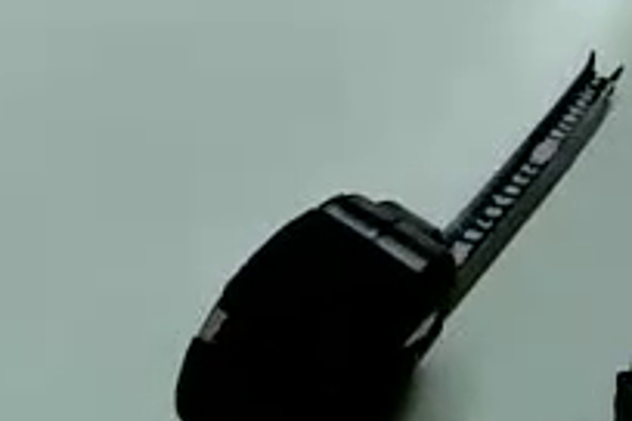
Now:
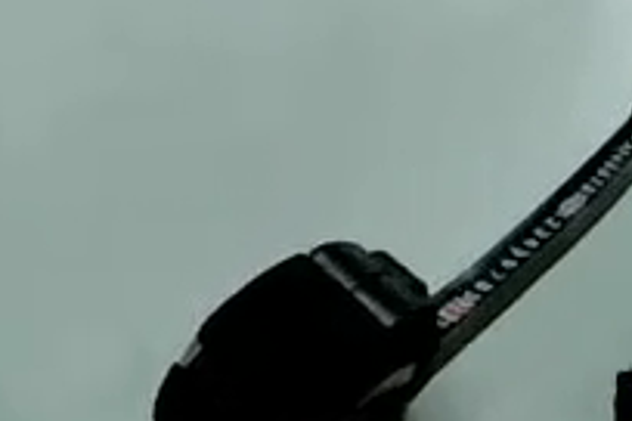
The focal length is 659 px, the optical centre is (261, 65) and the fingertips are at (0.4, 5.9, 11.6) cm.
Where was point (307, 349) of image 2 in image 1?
[334, 304]
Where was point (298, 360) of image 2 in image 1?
[327, 316]
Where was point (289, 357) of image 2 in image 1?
[318, 314]
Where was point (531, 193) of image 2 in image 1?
[503, 144]
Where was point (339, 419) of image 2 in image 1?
[371, 376]
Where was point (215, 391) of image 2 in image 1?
[238, 362]
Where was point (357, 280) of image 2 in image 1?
[377, 228]
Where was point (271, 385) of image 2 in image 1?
[300, 346]
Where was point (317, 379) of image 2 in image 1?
[348, 334]
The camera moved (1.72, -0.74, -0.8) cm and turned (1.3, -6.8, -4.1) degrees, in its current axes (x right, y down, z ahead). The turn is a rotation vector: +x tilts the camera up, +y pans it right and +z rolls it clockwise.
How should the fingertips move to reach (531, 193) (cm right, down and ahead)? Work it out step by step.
Match in image 1: (503, 144)
Lens distortion: too large to triangulate
Depth ≈ 32.1 cm
Right of the camera ≈ 14.2 cm
Down from the camera ≈ 6.7 cm
Offset = (right, down, depth) - fingertips = (14.2, 6.7, 32.1) - (0.4, 5.9, 11.6) = (13.8, 0.8, 20.5) cm
Is that point where the fingertips would close? no
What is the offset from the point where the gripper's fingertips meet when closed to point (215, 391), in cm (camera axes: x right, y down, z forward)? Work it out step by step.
Match in image 1: (238, 362)
Lens distortion: noticeable, but triangulation still works here
Without the rotation = (238, 362) rotated by (-1.3, 6.8, 4.1) degrees = (294, 381)
Parallax in x = 294 - 215 = 79 px
Pixels from centre = 294 - 261 = 33 px
Depth = (focal length · move right - pixels from centre · move ahead) / parallax = (659 · 1.72 - 33 · (-0.8)) / 79 = (1133.48 - (-26.4)) / 79 = 1159.88 / 79 = 14.7 cm
Right of the camera ≈ -1.1 cm
Down from the camera ≈ 8.0 cm
Offset = (right, down, depth) - fingertips = (-1.1, 8.0, 14.7) - (0.4, 5.9, 11.6) = (-1.5, 2.1, 3.1) cm
Is that point where the fingertips would close? no
